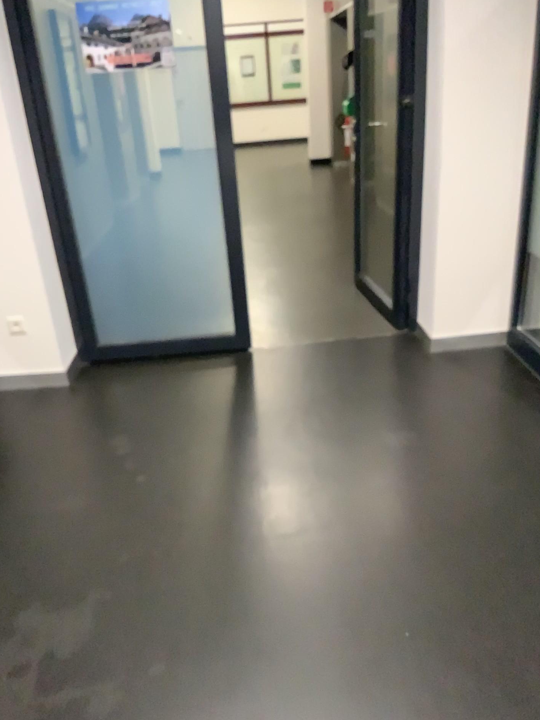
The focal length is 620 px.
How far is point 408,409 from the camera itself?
2.70m

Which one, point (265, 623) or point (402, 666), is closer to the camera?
point (402, 666)

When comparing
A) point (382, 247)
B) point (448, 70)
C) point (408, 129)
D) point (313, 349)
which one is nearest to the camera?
point (448, 70)

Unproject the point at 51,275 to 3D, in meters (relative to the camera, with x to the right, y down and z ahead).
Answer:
(-1.08, -0.42, 3.03)

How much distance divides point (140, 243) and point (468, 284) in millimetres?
1694

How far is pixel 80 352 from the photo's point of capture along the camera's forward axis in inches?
130

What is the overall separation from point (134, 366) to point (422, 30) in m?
2.19

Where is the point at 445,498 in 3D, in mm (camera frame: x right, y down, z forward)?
(607, 478, 2140)

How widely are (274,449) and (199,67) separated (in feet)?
5.90

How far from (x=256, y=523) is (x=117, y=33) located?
224 centimetres

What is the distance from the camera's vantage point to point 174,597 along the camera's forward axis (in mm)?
1819

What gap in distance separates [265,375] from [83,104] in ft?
5.14

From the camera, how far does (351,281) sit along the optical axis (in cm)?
440

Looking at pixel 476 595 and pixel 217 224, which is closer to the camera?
pixel 476 595

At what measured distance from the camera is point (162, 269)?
3.30 meters

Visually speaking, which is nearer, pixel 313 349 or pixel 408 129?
pixel 408 129

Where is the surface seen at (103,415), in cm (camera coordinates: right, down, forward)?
(-77, 26, 285)

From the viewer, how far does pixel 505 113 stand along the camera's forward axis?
276 cm

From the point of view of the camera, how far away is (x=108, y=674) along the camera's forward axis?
5.26ft

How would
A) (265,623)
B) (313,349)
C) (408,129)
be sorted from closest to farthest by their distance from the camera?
(265,623)
(408,129)
(313,349)

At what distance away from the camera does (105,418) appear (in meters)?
2.83

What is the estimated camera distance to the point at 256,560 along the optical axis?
1.94m

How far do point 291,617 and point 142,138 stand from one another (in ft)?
7.52
